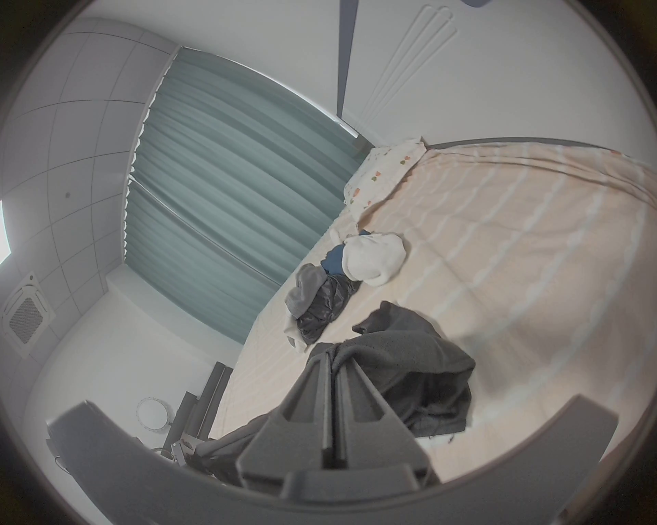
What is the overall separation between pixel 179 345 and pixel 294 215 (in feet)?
8.793

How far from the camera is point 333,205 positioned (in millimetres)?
1628

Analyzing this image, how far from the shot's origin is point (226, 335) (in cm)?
260.3

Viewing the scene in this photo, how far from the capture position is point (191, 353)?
2.156 m

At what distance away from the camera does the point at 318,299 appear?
20.07 inches

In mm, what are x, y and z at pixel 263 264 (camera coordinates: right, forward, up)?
(-733, 1945, -9)

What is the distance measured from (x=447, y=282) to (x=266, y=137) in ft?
5.650

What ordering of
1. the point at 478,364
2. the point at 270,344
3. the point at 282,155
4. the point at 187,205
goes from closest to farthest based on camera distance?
the point at 478,364 < the point at 270,344 < the point at 282,155 < the point at 187,205

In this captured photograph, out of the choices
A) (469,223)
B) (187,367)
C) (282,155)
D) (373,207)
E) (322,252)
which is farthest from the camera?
(187,367)

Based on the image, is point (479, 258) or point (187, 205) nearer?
point (479, 258)

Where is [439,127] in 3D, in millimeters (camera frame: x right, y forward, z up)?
(320, 375, 388)

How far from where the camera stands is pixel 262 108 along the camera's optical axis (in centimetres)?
117.9

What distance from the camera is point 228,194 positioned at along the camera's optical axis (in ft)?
5.094

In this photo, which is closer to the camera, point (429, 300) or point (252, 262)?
point (429, 300)

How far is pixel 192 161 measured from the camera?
4.477ft

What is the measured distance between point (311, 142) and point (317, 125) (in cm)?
15.3

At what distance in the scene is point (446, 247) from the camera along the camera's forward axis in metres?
0.290

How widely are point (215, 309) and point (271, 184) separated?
6.486 feet

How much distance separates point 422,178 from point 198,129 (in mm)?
1996

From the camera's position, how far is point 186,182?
1.461 metres

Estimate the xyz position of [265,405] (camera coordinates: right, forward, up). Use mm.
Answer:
(-223, 503, -503)

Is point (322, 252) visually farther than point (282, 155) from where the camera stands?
No

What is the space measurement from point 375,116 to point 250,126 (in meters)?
1.235
